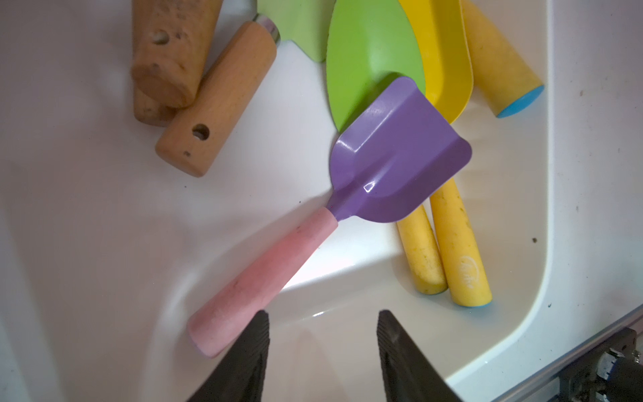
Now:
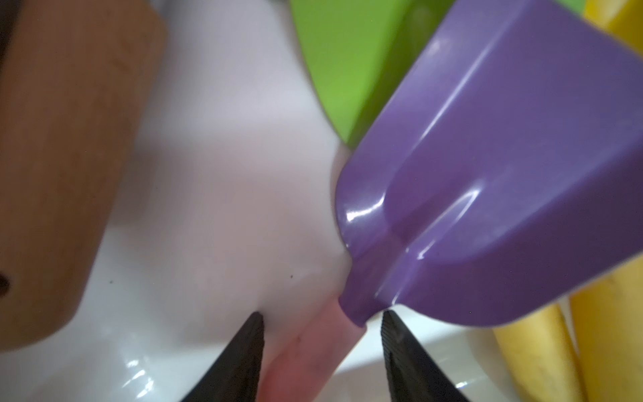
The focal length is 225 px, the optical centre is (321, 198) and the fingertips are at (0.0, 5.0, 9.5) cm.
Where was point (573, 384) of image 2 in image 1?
[438, 263]
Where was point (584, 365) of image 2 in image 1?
[440, 248]
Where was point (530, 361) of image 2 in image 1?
[420, 252]
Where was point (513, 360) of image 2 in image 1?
[413, 257]
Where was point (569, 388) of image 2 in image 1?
[436, 266]
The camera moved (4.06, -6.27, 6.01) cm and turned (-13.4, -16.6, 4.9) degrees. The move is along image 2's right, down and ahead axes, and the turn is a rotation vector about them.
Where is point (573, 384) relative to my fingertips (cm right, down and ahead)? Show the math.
Same point in image 1: (438, 263)
Lens distortion: small
With the camera's turn undone = (438, 263) rotated by (13.4, 16.6, -4.9) degrees = (536, 202)
Disparity in y = 202 - 384 = -182 px
Pixels from centre = 202 - 198 = 4 px
Depth = (focal length * move down - pixels from centre * move ahead) / disparity = (225 * (-6.27) - 4 * 6.01) / (-182) = (-1410.75 - 24.04) / (-182) = -1434.79 / (-182) = 7.9 cm
Right of the camera ~ 8.8 cm
Down from the camera ~ 6.2 cm
From the fingertips = (right, down, depth) - fingertips = (8.8, 6.2, 7.9) - (0.0, 5.0, 9.5) = (8.8, 1.2, -1.6) cm
Between the fingers? no
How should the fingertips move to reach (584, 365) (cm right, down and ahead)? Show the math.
Same point in image 1: (440, 248)
Lens distortion: small
With the camera's turn undone = (440, 248) rotated by (13.4, 16.6, -4.9) degrees = (540, 184)
Disparity in y = 184 - 365 = -181 px
Pixels from centre = 184 - 198 = -14 px
Depth = (focal length * move down - pixels from centre * move ahead) / disparity = (225 * (-6.27) - (-14) * 6.01) / (-181) = (-1410.75 - (-84.14)) / (-181) = -1326.61 / (-181) = 7.3 cm
Right of the camera ~ 8.5 cm
Down from the camera ~ 5.2 cm
From the fingertips = (right, down, depth) - fingertips = (8.5, 5.2, 7.3) - (0.0, 5.0, 9.5) = (8.5, 0.2, -2.2) cm
Between the fingers? no
